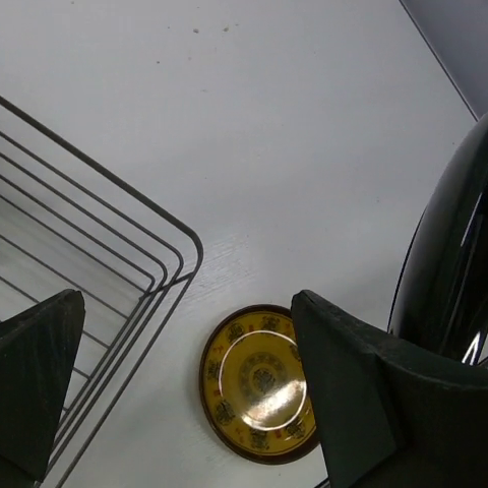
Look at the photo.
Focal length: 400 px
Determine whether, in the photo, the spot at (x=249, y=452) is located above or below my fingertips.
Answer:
below
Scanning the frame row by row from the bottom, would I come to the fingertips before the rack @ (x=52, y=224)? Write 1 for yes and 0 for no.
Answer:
1
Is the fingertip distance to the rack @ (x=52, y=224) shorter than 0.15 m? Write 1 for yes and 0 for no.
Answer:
0
